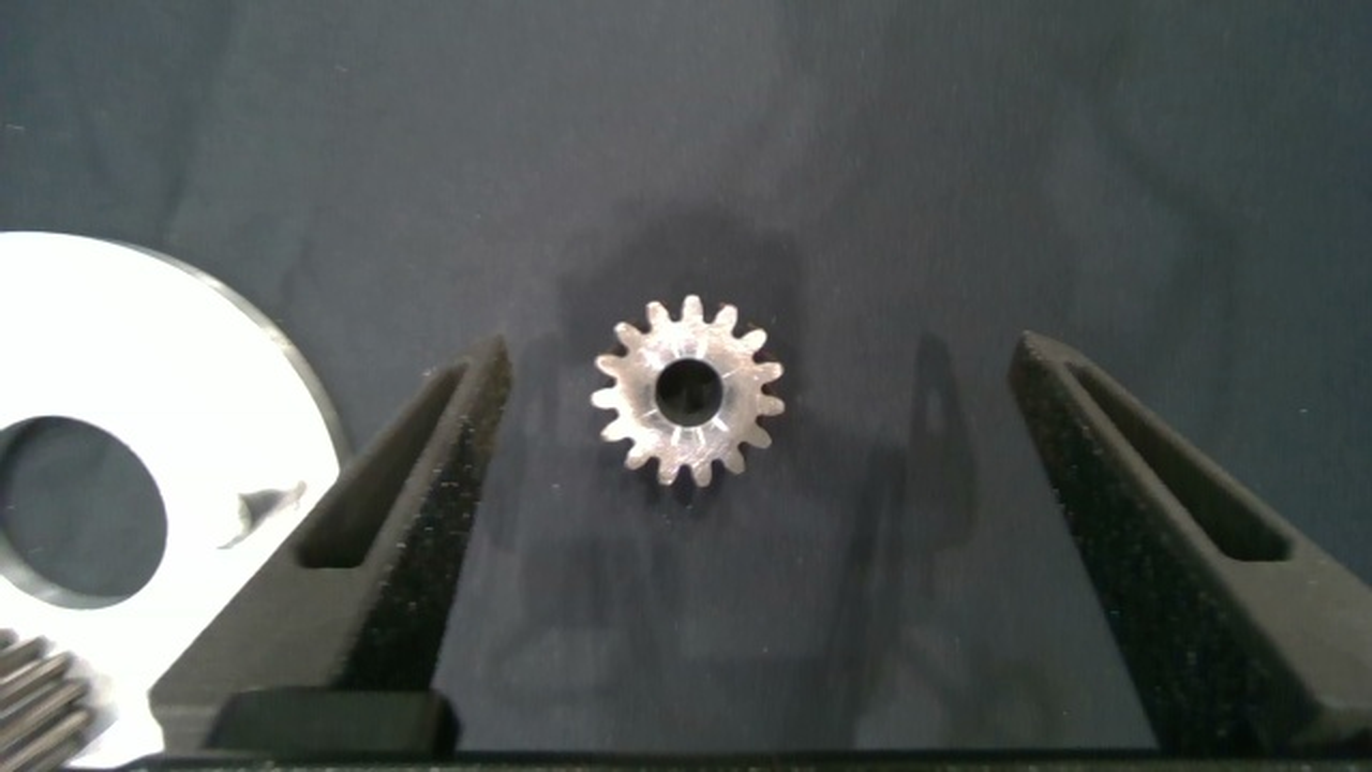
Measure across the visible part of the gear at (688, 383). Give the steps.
Actual span ~ 3.9 cm
Edge pixels: (688, 299), (688, 466)
Span in pixels = 466 - 299 = 167 px
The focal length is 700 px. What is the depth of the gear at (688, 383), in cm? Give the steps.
Distance = focal length * actual span / span in pixels = 700 * 3.9 / 167 = 16.3 cm
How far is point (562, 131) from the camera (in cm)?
16.8
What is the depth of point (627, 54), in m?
0.166
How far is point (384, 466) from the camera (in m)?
0.092
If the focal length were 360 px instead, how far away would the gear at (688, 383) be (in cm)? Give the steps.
Distance = focal length * actual span / span in pixels = 360 * 3.9 / 167 = 8.4 cm
